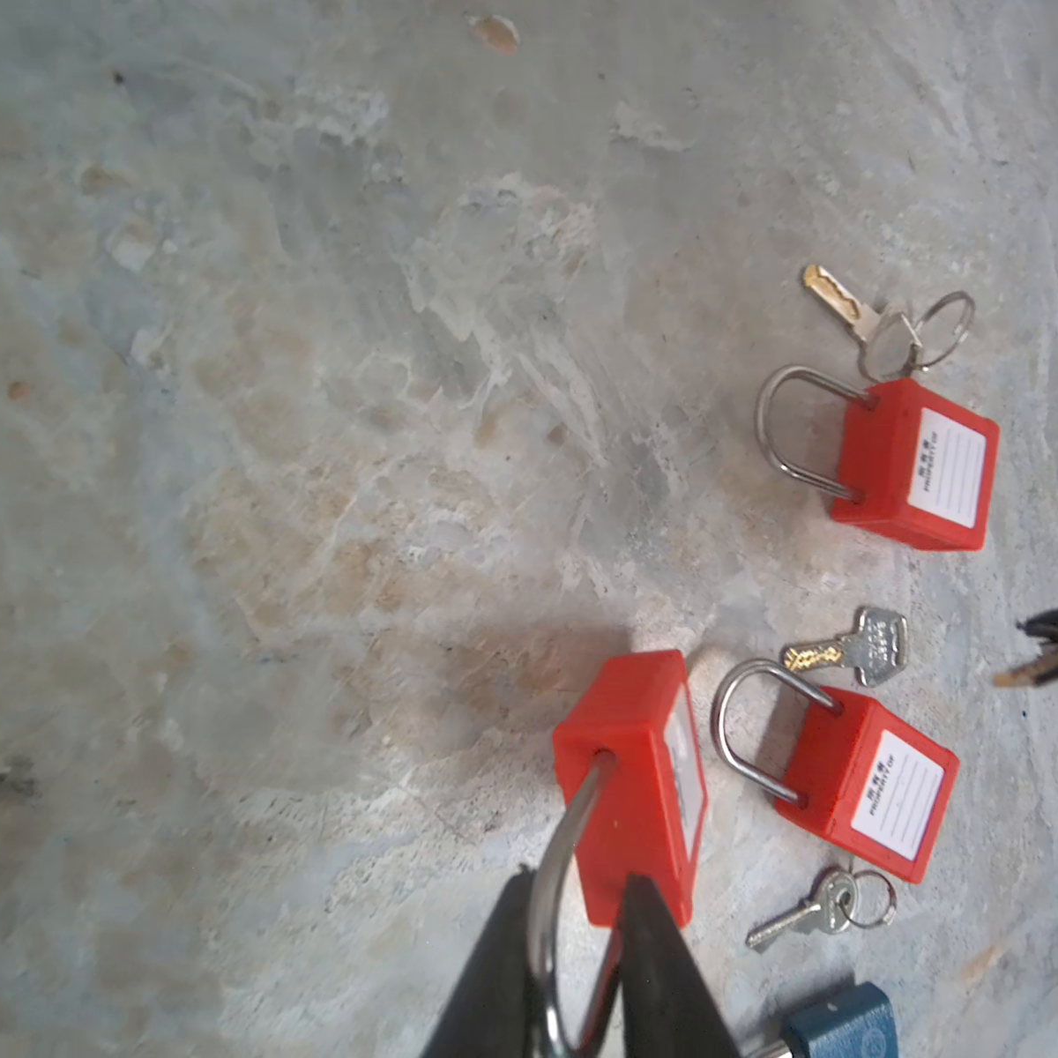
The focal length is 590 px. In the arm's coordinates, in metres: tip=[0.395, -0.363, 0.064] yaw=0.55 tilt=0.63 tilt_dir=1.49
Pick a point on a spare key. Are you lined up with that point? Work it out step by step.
Spare key: at (852, 646)
Spot straight below the gripper: (488, 796)
Offset right in the picture ≈ 0.118 m
Offset up in the picture ≈ 0.028 m
Picture right, in the arm's axes = (cos(yaw), sin(yaw)) = (cos(0.55), sin(0.55)) = (0.853, 0.523)
Picture up, in the arm's axes = (-sin(yaw), cos(yaw)) = (-0.523, 0.853)
Move = offset right × picture right + offset up × picture up = 0.118 × (0.853, 0.523) + 0.028 × (-0.523, 0.853) = (0.086, 0.086) m
New position = tip + move = (0.395, -0.363) + (0.086, 0.086) = (0.481, -0.277) m
Distance to move = √(0.086² + 0.086²) = 0.122 m
Lined up (within 0.02 m)? 0.122 ≥ 0.02, so no
